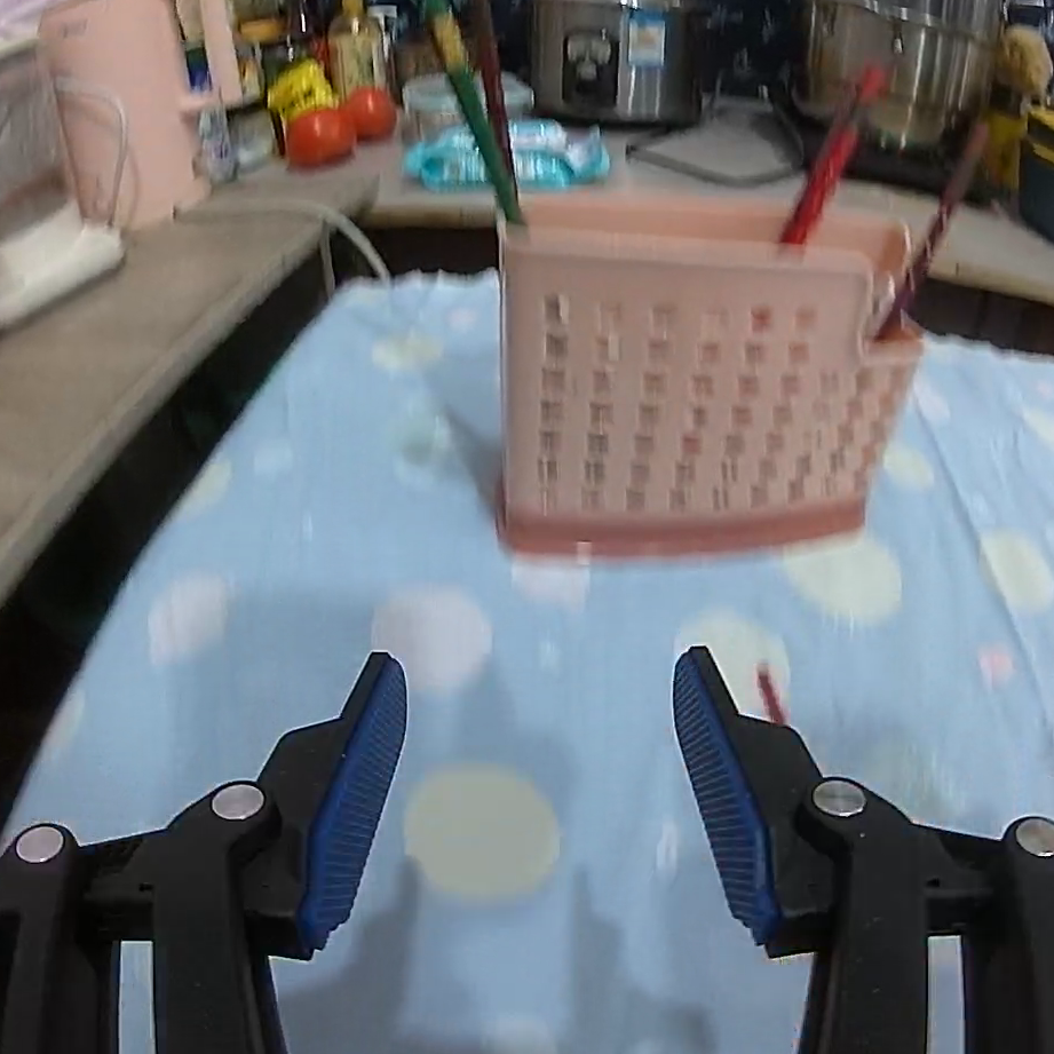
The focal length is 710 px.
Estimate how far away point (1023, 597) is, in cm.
29.3
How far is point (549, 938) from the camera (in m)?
0.19
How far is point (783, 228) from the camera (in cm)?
28.2
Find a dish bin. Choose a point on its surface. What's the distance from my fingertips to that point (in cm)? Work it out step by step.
Where the fingertips would meet: at (535, 664), depth ≈ 13.1 cm
Dish bin: at (696, 386), depth ≈ 26.7 cm
Forward = object depth − fingertip depth = 26.7 − 13.1 = 13.6 cm
Right of the fingertips ≈ 6.2 cm
Down from the fingertips ≈ -7.2 cm
Total distance = √(forward² + right² + down²) = √(13.6² + 6.2² + (-7.2)²) = 16.6 cm
